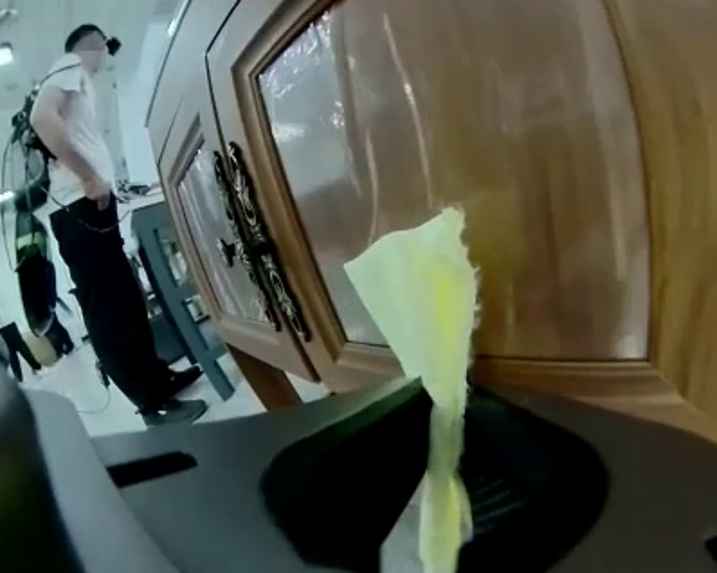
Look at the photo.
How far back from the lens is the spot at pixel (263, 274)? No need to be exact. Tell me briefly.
Maybe 0.20 m.
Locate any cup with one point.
This photo doesn't show any cup.
